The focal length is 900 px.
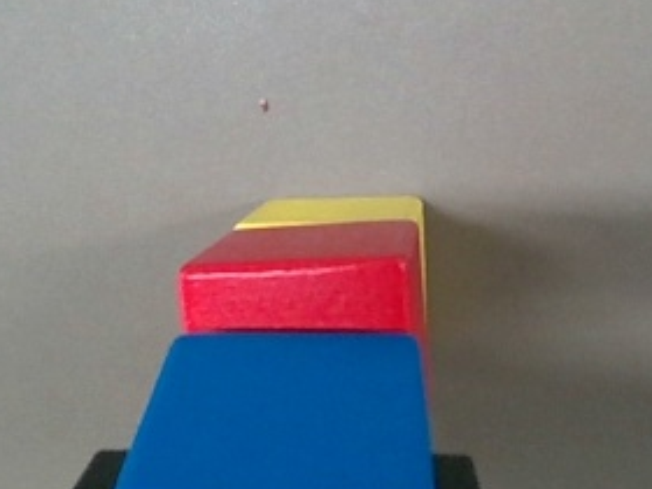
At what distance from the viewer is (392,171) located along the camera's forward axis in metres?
0.28

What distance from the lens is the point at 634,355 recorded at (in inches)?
11.12

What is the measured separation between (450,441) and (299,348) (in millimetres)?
135

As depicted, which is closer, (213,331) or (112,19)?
(213,331)

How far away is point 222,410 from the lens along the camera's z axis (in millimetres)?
157

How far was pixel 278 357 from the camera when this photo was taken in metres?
0.17

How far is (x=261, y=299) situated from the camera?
185 millimetres

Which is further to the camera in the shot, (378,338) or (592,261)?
(592,261)

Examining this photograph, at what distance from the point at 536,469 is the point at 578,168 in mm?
98

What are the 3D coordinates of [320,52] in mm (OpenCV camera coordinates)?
(-2, -60, 277)

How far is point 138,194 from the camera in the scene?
294 mm

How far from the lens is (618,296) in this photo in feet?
0.92

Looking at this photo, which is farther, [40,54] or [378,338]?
[40,54]

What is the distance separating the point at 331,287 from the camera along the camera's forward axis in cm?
18.2

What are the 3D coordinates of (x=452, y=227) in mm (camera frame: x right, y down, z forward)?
(40, -6, 282)

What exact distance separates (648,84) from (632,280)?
0.06 m

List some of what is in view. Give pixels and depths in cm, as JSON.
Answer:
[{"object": "red block", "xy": [303, 287], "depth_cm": 18.3}]

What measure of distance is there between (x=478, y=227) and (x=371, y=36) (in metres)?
0.07
